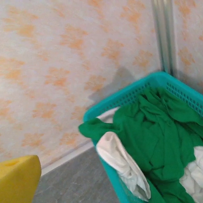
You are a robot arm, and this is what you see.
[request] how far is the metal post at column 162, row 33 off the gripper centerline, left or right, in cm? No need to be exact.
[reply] 10 centimetres right
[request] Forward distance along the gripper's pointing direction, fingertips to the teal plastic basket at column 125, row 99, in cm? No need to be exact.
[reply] 35 centimetres
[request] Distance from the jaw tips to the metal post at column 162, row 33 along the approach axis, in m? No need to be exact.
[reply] 0.37 metres
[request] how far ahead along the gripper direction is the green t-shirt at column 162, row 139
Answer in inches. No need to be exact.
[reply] 9 inches
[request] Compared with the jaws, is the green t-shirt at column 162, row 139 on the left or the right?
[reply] Right
